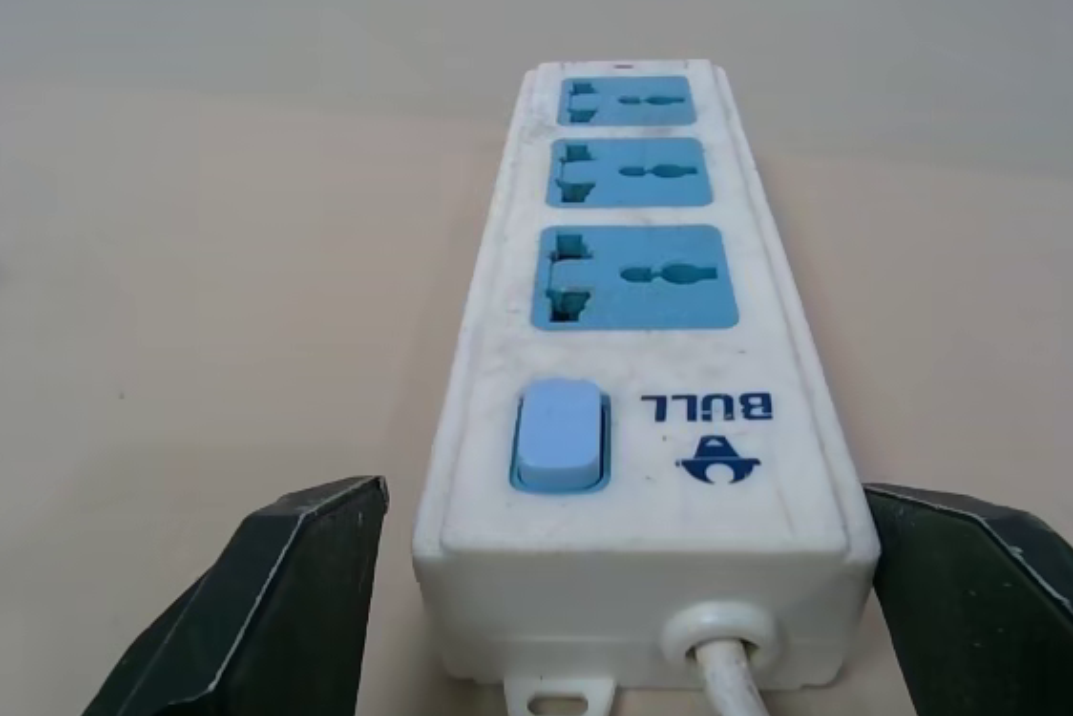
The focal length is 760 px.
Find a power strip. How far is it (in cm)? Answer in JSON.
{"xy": [644, 495], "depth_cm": 9.3}
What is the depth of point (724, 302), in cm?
12.0
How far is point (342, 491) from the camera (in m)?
0.090
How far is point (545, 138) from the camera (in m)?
0.165
